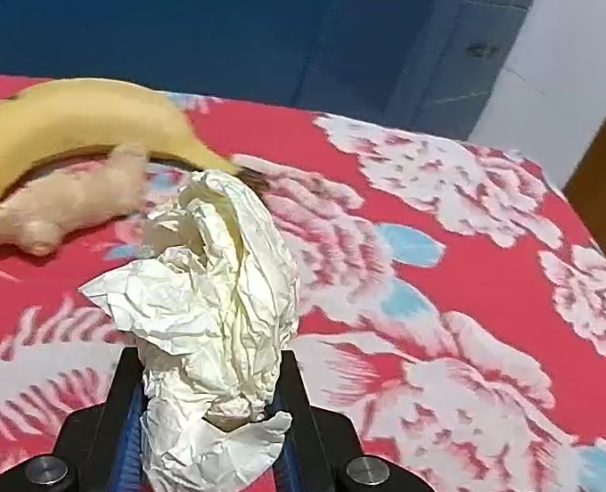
### Please report the distance between the lens and the crumpled paper wad @ 216,326.
0.098 meters

### What's the distance to the ginger root @ 73,205 from the camera position?
0.206 meters

### Report the depth value at the banana @ 46,130.
0.223 meters

### I'd like to know which is nearer the camera: the spot at pixel 77,404 or the spot at pixel 322,53.
the spot at pixel 77,404

